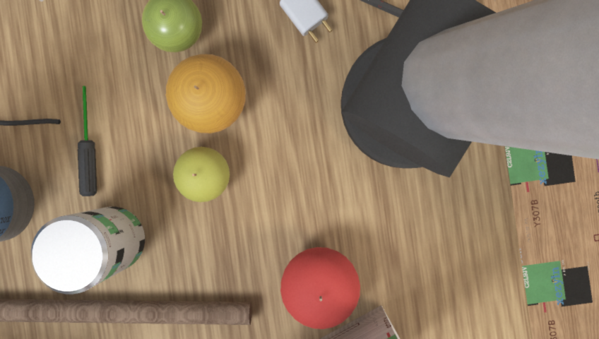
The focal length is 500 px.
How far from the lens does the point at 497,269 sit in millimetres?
560

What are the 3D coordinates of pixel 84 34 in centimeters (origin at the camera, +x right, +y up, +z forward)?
(-24.7, 15.5, 57.2)

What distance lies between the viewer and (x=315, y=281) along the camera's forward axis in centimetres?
49.1

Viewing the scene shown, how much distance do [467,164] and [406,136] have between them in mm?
210

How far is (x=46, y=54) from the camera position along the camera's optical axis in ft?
1.882

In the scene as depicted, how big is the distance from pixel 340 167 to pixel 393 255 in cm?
11.7

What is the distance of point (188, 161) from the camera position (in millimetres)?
517

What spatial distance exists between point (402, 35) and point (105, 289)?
0.429 meters

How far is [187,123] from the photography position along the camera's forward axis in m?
0.511

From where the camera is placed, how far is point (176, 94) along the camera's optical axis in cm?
49.7

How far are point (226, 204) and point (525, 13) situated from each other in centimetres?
39.2

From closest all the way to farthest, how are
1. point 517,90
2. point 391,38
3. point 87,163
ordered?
1. point 517,90
2. point 391,38
3. point 87,163

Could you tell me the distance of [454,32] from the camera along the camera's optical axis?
32.9 centimetres

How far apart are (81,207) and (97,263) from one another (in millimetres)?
136

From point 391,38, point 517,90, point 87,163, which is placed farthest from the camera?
point 87,163

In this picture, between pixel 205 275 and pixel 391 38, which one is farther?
pixel 205 275

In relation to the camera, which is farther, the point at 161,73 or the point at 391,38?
the point at 161,73

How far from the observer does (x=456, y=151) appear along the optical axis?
1.304 feet

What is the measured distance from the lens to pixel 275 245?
567 mm

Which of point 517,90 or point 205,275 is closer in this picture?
point 517,90

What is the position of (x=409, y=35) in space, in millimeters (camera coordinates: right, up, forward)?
(88, 107, 397)

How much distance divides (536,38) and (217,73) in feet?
1.088

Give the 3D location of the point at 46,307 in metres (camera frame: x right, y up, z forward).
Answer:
(-0.281, -0.153, 0.552)
